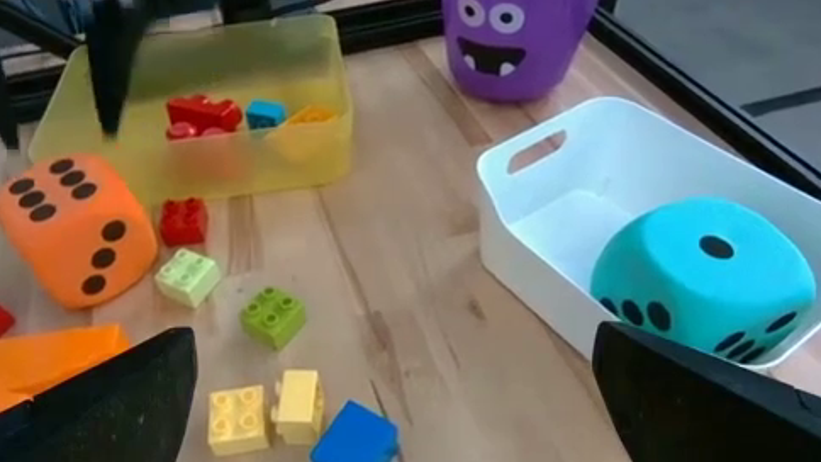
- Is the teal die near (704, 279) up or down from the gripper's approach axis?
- Move the gripper down.
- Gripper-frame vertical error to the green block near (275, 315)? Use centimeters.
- Move 10.3 cm down.
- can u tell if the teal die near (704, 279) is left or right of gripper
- Confirmed: right.
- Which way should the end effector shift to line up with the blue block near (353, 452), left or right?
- Left for the blue block near (353, 452).
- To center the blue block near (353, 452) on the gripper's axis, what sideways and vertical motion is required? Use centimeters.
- Shift 1.3 cm left and 13.7 cm down.
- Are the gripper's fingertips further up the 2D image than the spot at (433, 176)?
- Nope.
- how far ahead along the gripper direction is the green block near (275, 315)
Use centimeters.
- Approx. 22.8 cm.
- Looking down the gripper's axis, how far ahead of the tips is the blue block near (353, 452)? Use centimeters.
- The blue block near (353, 452) is 13.6 cm ahead.
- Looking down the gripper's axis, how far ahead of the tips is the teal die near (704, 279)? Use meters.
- Approx. 0.158 m.
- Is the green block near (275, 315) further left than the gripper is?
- Yep
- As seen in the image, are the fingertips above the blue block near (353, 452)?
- Yep.
